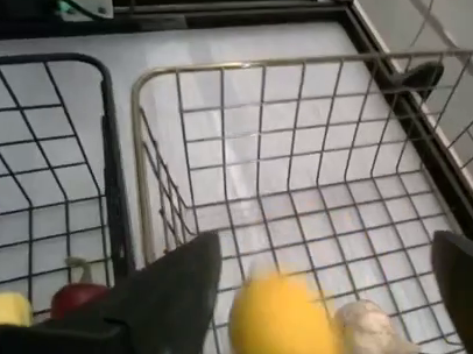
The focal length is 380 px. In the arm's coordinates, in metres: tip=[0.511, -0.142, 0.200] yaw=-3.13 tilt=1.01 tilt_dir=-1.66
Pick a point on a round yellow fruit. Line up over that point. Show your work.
Round yellow fruit: pixel (284, 327)
Where the gripper would land: (285, 330)
Offset right in the image ≈ -0.001 m
Offset up in the image ≈ 0.001 m
Image right, in the arm's axes = (cos(yaw), sin(yaw)) = (cos(-3.13), sin(-3.13)) = (-1.000, -0.012)
Image up, in the arm's axes = (-sin(yaw), cos(yaw)) = (0.012, -1.000)
Move = offset right · image right + offset up · image up = -0.001 · (-1.000, -0.012) + 0.001 · (0.012, -1.000) = (0.001, -0.001) m
New position = tip + move = (0.511, -0.142) + (0.001, -0.001) = (0.512, -0.143) m
Distance to move = √(0.001² + (-0.001)²) = 0.001 m
Lined up before the move (within 0.02 m)? 0.001 < 0.02, so yes
